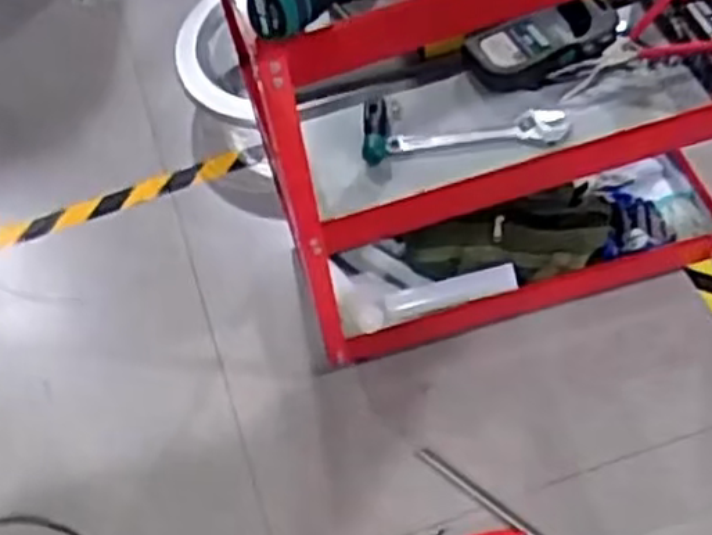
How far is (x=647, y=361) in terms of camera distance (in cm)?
128.5

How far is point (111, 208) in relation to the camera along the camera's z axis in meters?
1.57

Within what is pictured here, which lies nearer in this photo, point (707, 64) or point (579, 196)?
point (707, 64)

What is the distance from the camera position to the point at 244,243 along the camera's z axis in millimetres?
1559

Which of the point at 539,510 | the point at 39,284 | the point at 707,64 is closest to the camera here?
the point at 707,64

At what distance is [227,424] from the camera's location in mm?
1310

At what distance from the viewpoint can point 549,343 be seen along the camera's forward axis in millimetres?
1341

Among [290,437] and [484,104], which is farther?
[290,437]

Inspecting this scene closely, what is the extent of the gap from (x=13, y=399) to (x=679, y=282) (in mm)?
1022

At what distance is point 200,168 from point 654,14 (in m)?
0.81

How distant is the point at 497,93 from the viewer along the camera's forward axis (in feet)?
3.86

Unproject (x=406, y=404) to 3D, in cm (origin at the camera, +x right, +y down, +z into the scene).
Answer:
(7.4, 20.1, 134.7)

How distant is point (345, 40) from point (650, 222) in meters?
0.65

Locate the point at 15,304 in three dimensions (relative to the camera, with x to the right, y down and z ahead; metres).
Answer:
(-0.550, 0.059, 1.451)

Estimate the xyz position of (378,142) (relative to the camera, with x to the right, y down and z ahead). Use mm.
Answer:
(28, -155, 1149)

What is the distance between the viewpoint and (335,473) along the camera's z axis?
1.29m

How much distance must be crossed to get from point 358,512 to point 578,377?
1.194 feet

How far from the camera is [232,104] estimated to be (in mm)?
1514

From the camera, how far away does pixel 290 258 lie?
155.2 centimetres

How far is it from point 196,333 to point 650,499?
2.483ft

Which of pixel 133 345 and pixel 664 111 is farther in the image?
pixel 133 345

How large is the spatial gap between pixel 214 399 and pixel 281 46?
0.66 metres

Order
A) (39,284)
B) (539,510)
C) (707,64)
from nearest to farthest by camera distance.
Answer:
(707,64) → (539,510) → (39,284)
